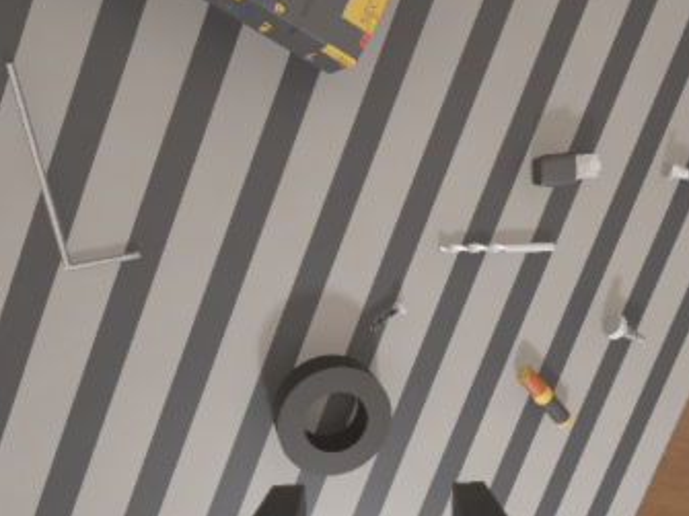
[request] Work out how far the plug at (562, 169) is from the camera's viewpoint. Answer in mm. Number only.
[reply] 318
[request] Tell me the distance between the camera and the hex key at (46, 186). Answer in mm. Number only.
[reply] 274
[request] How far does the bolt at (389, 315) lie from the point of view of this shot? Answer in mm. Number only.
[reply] 319
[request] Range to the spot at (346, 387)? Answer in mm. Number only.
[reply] 305
